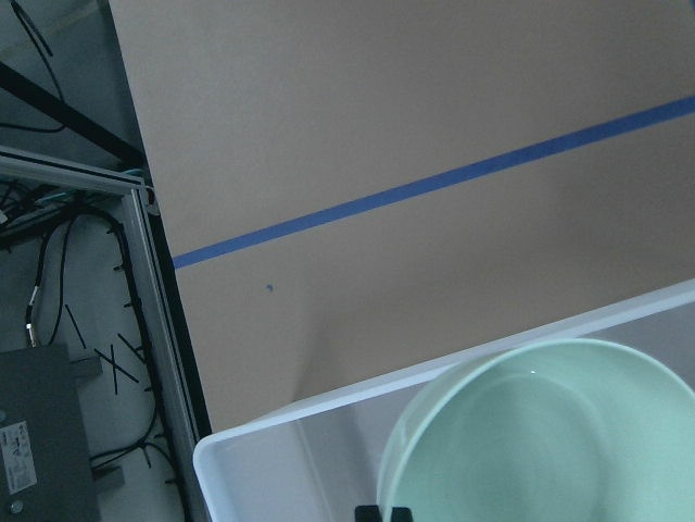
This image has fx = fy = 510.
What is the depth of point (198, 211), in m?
0.395
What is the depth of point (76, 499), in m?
1.080
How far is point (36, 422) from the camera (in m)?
1.042
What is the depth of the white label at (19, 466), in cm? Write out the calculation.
Real size ~ 12.3 cm
Edges: (11, 426), (24, 489)
Size in pixels = sqrt((24 - 11)**2 + (489 - 426)**2) = 64 px
Depth = focal length * real size / size in pixels = 510 * 12.3 / 64 = 98.0 cm
